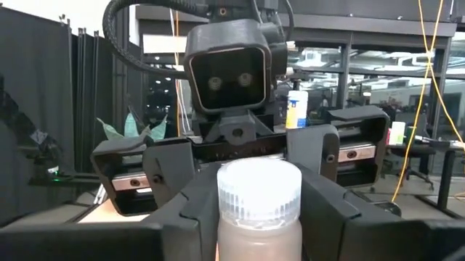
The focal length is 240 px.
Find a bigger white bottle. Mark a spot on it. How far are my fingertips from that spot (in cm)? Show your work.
Where the fingertips would meet: at (260, 170), depth ≈ 10.9 cm
Bigger white bottle: at (259, 180), depth ≈ 8.0 cm
Forward = object depth - fingertip depth = 8.0 - 10.9 = -2.9 cm
Right of the fingertips ≈ -0.3 cm
Down from the fingertips ≈ -0.1 cm
Straight-line distance = sqrt(forward^2 + right^2 + down^2) = sqrt((-2.9)^2 + (-0.3)^2 + (-0.1)^2) = 2.9 cm
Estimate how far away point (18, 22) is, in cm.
211.0
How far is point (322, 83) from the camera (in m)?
3.59
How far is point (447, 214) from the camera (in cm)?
251.9
